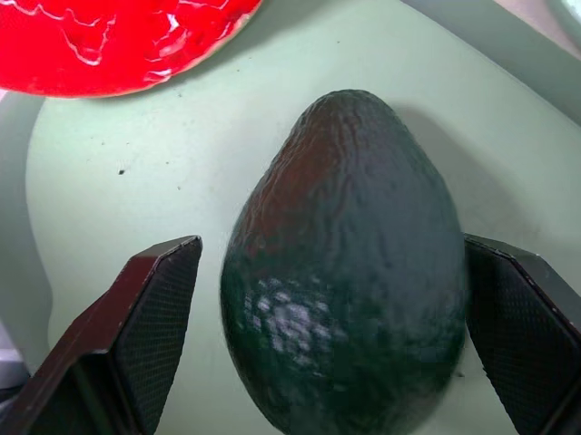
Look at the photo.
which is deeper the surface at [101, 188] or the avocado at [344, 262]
the surface at [101, 188]
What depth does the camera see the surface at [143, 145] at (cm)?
approx. 13.9 centimetres
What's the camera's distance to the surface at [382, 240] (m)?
approx. 0.066 metres
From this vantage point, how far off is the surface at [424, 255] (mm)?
approx. 68 millimetres
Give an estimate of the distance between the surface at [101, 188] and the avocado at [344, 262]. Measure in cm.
approx. 11.5 centimetres
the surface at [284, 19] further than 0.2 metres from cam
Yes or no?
no
